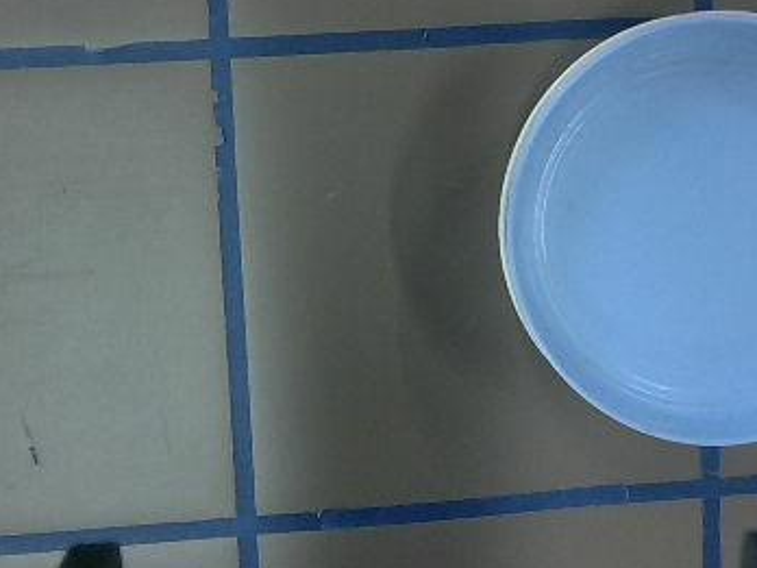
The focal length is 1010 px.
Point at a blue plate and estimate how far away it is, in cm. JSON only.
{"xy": [716, 216], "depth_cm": 51.3}
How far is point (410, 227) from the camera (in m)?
0.509
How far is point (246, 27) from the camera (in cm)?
49.6
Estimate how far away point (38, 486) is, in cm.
50.6
